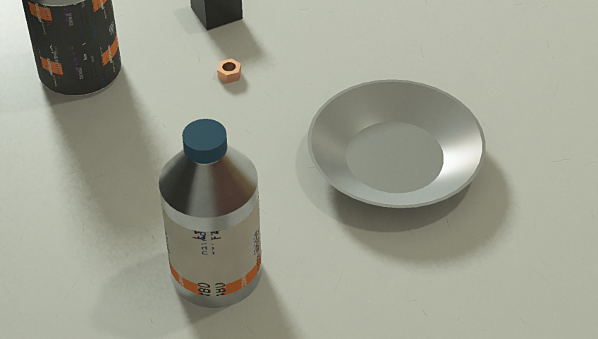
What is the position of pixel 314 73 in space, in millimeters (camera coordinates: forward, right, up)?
(1055, 14, 86)

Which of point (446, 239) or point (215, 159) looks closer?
point (215, 159)

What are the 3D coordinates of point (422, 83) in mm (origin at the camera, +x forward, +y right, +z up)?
(1012, 106, 74)

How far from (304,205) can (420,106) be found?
141mm

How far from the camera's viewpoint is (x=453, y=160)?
97.2cm

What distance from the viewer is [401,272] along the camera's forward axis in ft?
2.967

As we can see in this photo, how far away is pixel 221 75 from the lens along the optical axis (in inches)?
41.13

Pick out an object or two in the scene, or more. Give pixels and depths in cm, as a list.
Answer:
- bottle (211,218): 80.6 cm
- nut (229,66): 105.5 cm

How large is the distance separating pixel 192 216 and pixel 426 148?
0.259m

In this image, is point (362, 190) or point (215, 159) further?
point (362, 190)

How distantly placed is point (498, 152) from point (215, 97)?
25.0cm

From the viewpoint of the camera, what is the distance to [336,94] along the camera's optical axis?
100.3cm

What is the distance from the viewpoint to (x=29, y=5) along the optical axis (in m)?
0.968

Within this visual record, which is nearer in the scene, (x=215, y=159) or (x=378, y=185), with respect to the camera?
(x=215, y=159)

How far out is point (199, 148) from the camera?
786mm

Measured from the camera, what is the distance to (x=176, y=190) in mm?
809

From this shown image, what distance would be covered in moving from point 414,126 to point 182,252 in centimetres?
26.1

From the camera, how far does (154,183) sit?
3.170 ft
